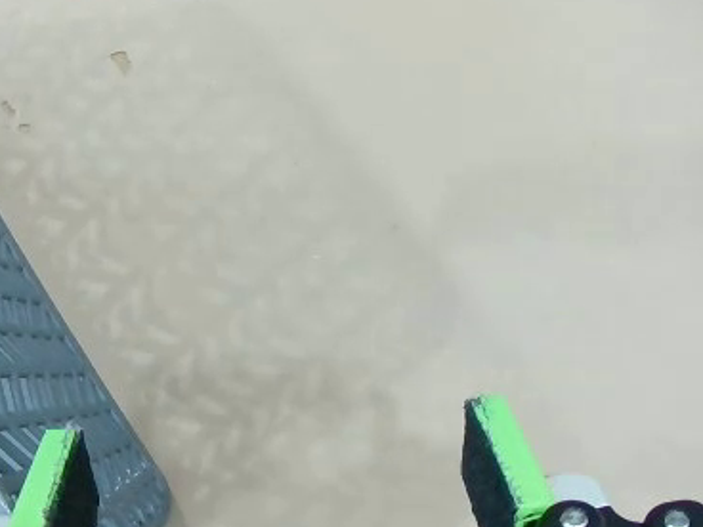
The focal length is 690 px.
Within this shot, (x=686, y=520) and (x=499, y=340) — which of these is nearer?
(x=686, y=520)

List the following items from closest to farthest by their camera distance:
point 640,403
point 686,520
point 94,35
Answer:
point 686,520 < point 640,403 < point 94,35

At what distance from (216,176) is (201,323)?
60mm

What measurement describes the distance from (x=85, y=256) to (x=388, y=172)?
0.432ft

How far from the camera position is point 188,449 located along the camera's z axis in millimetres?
266

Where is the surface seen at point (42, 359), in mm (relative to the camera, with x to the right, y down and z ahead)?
(-110, 36, 230)

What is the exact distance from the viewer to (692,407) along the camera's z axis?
0.261 m

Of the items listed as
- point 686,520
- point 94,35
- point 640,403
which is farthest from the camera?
point 94,35

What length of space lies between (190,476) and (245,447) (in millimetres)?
26

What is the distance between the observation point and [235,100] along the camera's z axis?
28.2 centimetres

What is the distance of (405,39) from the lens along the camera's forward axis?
11.11 inches

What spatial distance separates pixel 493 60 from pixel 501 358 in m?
0.122

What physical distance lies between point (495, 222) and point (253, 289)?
0.100m

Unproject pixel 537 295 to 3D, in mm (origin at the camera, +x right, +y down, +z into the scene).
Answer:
(74, 13, 269)

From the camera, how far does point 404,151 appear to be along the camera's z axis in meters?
0.277

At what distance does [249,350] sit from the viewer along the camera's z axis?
270 millimetres

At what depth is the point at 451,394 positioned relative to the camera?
0.266 m

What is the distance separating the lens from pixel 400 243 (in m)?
0.273

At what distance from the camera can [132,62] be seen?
0.938ft

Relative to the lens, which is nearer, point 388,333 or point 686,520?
point 686,520

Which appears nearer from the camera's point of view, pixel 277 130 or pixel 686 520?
pixel 686 520

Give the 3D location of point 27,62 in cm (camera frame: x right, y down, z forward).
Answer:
(-15.0, -9.4, 28.9)

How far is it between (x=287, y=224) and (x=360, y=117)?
5.3 cm
